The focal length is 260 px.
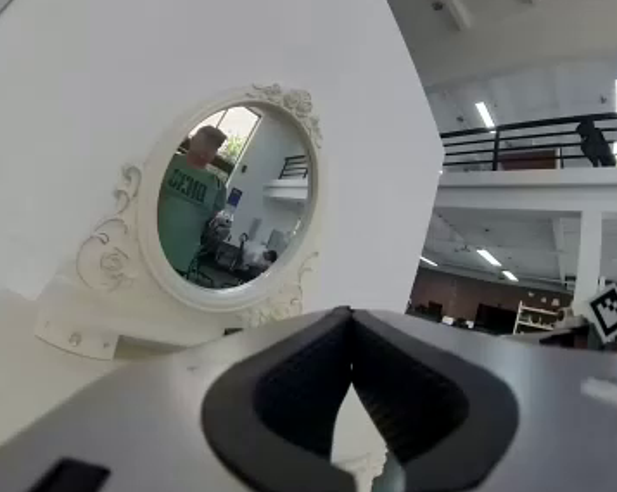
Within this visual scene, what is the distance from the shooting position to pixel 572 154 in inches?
94.25

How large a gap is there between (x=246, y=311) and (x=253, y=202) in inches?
13.07

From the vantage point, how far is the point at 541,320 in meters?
5.037

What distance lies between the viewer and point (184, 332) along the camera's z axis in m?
0.705

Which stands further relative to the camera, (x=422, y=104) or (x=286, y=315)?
(x=422, y=104)

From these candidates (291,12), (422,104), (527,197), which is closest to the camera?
(291,12)

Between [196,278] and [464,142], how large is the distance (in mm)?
4168

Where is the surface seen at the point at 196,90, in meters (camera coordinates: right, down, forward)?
(-0.323, -0.408, 0.612)

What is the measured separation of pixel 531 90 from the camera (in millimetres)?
3291

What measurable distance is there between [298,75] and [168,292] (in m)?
0.781

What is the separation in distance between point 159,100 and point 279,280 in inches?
24.47

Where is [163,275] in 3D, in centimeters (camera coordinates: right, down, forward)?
(-36.5, 8.5, 64.4)

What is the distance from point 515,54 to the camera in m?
2.895

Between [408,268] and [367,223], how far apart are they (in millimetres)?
449

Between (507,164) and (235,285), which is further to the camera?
(507,164)

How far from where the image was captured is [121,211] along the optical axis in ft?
1.857

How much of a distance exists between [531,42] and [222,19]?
539.4 cm

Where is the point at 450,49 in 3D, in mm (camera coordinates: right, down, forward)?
(2808, -3841, 3734)

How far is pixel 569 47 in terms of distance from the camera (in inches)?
86.54

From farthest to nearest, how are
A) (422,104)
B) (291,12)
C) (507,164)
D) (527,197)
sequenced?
(507,164), (527,197), (422,104), (291,12)

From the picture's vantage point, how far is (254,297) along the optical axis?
80.7 centimetres

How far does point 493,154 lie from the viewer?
9.773ft

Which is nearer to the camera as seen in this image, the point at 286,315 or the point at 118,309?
the point at 118,309
